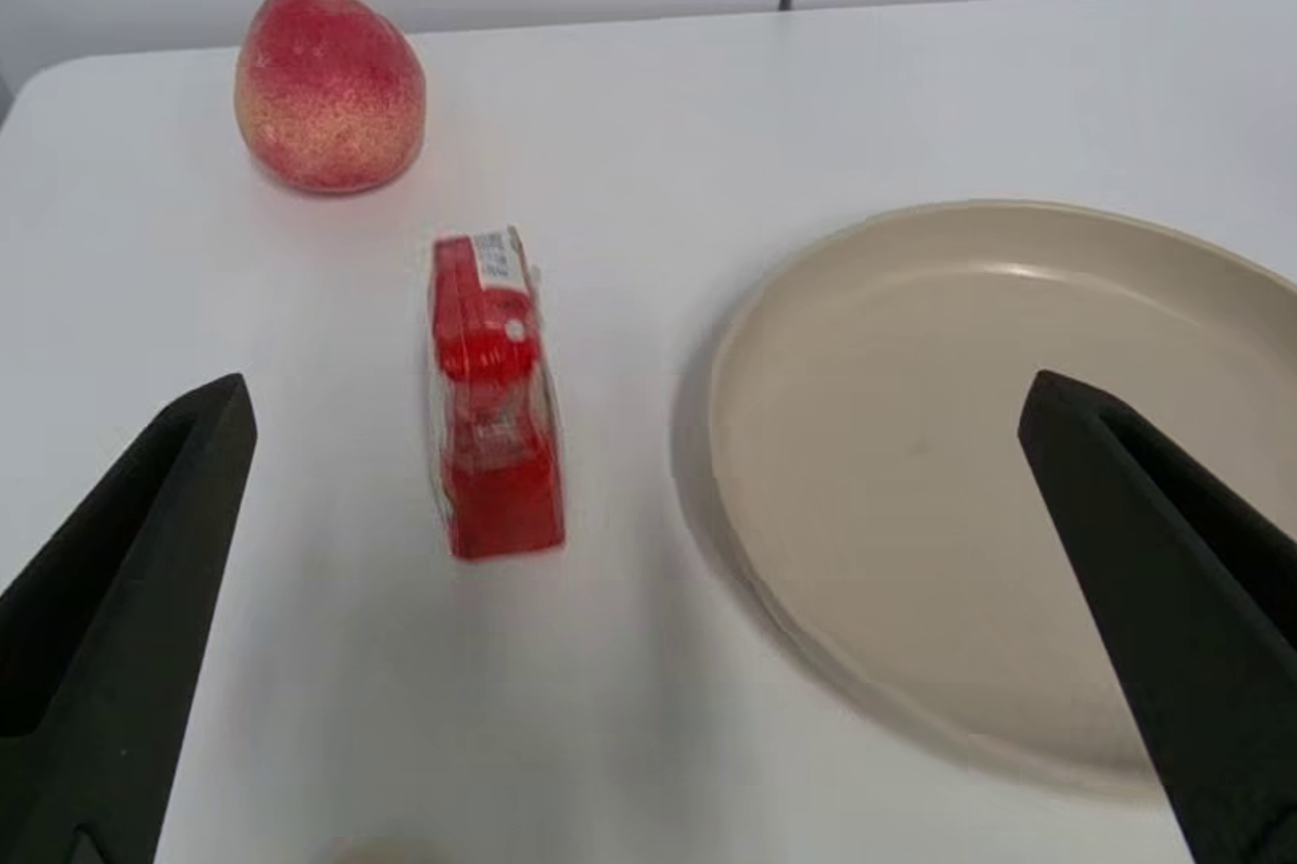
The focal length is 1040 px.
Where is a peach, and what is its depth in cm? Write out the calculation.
Pixel: (326, 96)
Edge pixels: (234, 83), (423, 92)
Span in pixels = √((423 - 234)² + (92 - 83)²) = 189 px
Real span ≈ 7.2 cm
Distance from the camera = focal length · real span / span in pixels = 1040 · 7.2 / 189 = 39.6 cm
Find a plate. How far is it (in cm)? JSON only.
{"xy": [888, 345], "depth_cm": 35.7}
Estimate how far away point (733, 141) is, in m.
0.448
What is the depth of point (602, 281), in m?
0.393
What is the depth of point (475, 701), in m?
0.286
